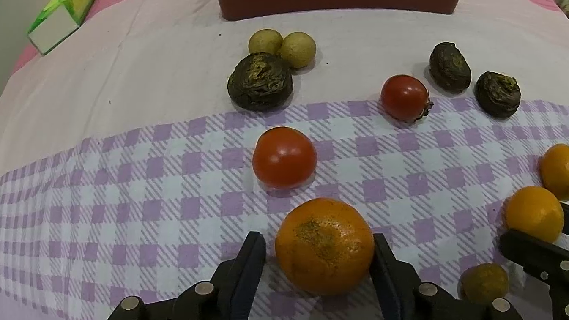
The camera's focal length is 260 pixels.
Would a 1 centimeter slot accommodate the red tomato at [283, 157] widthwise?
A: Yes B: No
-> B
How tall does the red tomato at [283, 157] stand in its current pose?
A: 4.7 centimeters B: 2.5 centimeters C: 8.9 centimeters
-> B
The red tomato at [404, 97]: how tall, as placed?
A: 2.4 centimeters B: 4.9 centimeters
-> A
